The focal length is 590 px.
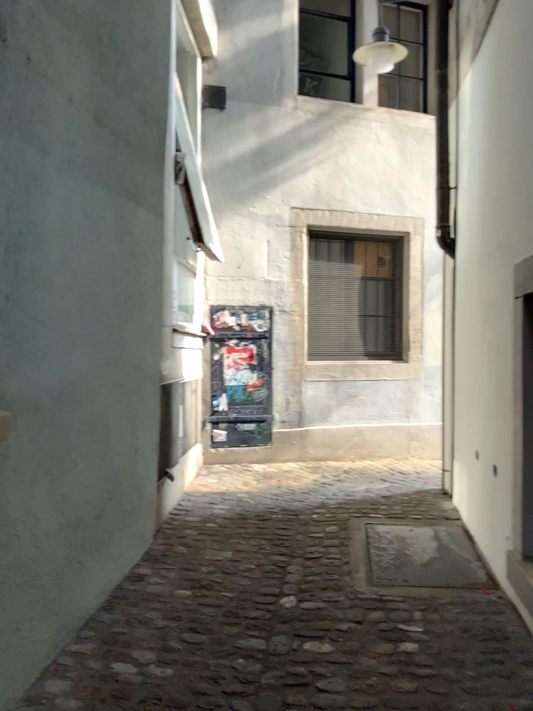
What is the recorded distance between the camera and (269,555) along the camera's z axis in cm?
333

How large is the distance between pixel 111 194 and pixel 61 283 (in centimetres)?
67

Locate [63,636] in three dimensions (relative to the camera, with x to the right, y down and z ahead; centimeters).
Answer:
(-82, 114, 236)

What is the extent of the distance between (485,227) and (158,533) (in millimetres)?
2620

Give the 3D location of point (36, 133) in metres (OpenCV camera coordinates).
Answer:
(-0.84, -0.79, 2.12)

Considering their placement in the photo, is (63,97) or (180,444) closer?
(63,97)

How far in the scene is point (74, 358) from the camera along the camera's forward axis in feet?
8.06

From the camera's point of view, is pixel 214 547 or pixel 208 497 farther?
pixel 208 497

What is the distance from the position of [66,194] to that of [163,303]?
4.67 feet

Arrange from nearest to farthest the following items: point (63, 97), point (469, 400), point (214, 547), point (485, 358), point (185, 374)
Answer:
point (63, 97)
point (485, 358)
point (214, 547)
point (469, 400)
point (185, 374)

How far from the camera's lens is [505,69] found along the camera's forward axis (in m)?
2.83

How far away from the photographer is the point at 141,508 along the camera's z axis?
10.8 ft

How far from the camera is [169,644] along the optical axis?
2.43 m

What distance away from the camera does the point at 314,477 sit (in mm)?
4828

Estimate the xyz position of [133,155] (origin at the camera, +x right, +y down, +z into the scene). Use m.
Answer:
(-0.69, -1.02, 3.03)

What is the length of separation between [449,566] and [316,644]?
3.34 feet

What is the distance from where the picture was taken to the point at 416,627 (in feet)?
8.35

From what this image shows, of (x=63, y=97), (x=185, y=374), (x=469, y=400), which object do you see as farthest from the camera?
(x=185, y=374)

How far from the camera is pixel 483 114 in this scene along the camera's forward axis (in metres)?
3.33

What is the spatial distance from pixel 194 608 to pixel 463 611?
123 centimetres

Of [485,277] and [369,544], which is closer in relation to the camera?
[485,277]

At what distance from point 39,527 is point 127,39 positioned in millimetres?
2297

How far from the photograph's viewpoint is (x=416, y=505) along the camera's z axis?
4.14 m
